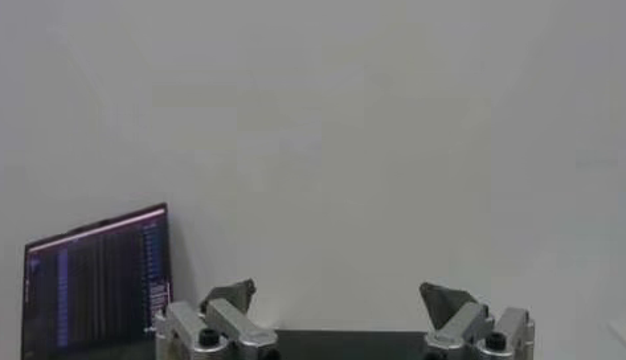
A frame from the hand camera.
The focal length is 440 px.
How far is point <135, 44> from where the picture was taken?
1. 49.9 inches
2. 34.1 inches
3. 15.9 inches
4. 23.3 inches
2
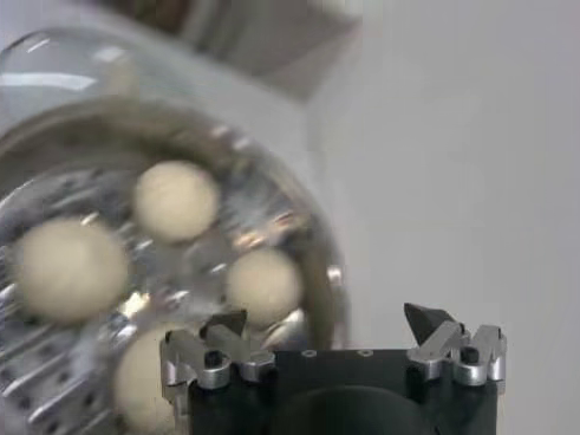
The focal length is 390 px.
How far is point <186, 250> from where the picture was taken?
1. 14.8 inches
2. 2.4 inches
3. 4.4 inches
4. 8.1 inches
1
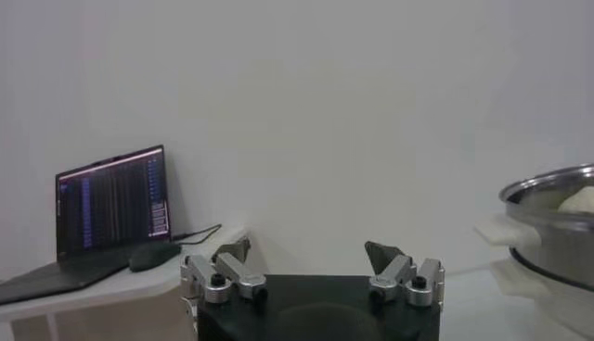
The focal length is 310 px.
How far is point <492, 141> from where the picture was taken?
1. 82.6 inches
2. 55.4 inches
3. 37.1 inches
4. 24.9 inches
4
